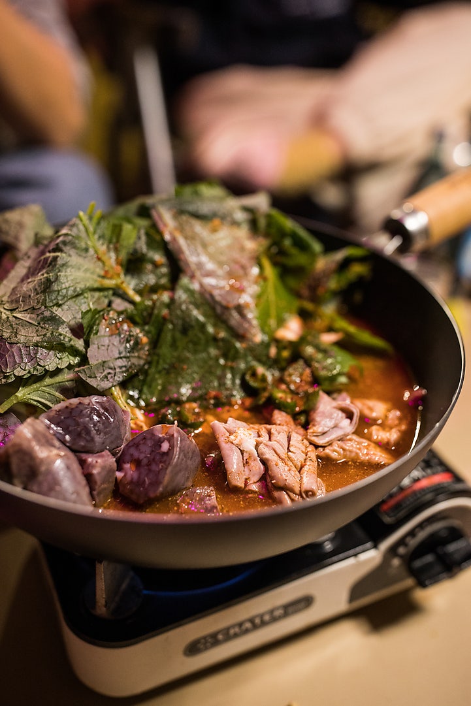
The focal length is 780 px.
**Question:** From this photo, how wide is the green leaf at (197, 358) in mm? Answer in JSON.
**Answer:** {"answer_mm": 72}

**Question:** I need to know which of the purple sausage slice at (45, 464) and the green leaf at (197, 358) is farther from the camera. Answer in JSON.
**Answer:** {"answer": "green leaf"}

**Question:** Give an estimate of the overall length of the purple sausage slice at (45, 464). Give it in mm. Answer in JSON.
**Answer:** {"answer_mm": 50}

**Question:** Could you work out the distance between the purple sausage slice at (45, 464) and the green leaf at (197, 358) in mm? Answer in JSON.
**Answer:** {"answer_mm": 155}

